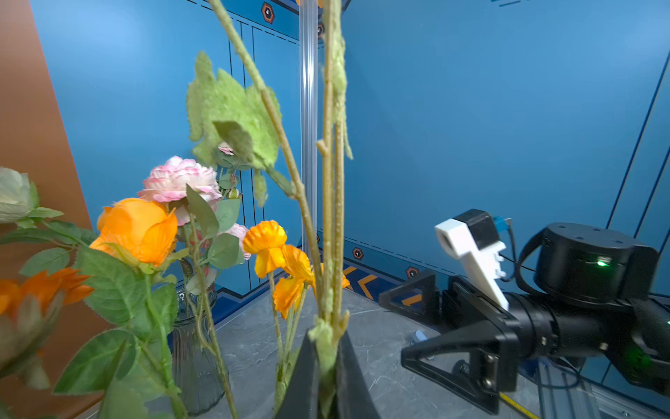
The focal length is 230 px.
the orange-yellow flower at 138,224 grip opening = 4.4 centimetres
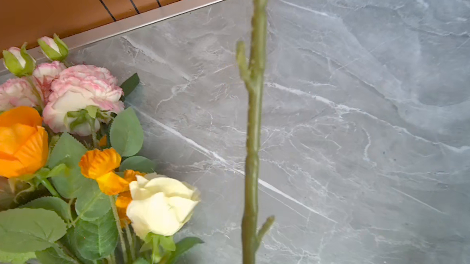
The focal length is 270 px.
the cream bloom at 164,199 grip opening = 6.1 centimetres
